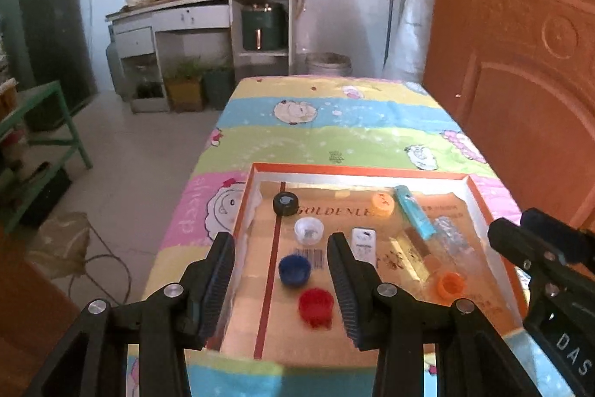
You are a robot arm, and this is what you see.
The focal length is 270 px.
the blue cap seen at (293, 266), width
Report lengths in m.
0.030 metres.
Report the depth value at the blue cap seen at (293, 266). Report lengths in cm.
23.9 centimetres.
